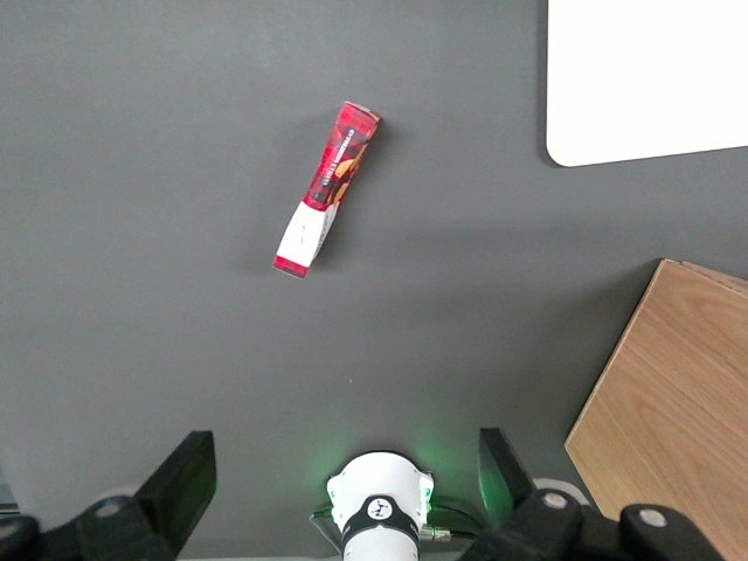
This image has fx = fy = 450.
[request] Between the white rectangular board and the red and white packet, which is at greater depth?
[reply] the white rectangular board
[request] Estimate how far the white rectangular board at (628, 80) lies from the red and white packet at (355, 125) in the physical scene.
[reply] 0.358 meters
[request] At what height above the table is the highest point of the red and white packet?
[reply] 0.112 meters
